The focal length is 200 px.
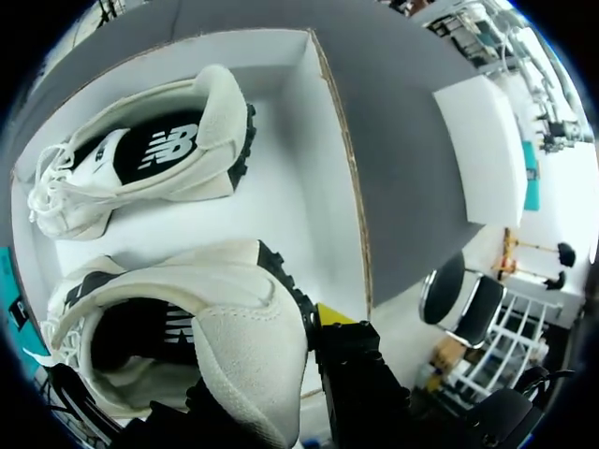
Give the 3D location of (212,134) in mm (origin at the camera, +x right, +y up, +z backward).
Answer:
(-47, 51, -89)

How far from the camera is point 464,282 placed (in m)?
0.729

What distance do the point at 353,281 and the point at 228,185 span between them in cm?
13.5

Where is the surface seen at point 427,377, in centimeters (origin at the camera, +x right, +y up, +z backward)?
(157.9, -185.0, -157.0)

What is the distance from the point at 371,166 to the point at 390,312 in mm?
1439

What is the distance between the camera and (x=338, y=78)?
20.9cm

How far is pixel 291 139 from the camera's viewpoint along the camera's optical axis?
19.3cm

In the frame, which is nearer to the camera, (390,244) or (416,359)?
(390,244)

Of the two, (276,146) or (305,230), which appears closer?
(276,146)

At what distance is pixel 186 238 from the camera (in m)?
0.175

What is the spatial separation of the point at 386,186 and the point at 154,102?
0.898 ft

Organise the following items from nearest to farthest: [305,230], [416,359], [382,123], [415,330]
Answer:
[305,230] → [382,123] → [415,330] → [416,359]

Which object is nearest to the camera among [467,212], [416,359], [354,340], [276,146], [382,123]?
[354,340]

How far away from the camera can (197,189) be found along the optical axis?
0.156 m

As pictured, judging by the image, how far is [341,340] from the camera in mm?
81

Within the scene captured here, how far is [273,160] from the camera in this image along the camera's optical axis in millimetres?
193

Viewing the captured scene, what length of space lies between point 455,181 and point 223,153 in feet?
1.389

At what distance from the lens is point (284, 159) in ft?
0.641

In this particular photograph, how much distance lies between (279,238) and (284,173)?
0.068 meters

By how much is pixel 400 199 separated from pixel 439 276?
0.601 metres

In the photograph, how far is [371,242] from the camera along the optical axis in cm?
24.8

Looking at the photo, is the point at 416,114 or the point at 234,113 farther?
the point at 416,114

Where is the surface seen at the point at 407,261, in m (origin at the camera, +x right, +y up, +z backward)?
(0.167, -0.049, -0.276)
